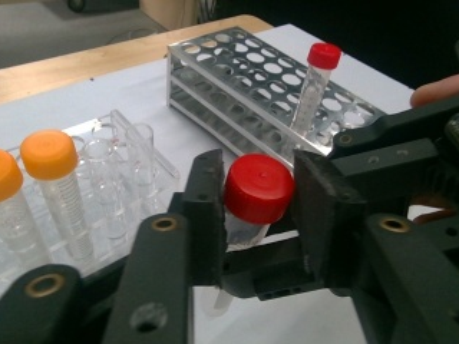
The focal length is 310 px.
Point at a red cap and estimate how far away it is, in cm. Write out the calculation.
Position in the image: (258, 184)
Endpoints: (227, 178), (289, 199)
Apparent span = √((289 - 227)² + (199 - 178)²) = 65 px
True span ≈ 2.0 cm
Depth = focal length · true span / apparent span = 310 · 2.0 / 65 = 9.5 cm
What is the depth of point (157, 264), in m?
0.060
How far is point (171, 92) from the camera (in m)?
0.344
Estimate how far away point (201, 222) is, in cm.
7.7
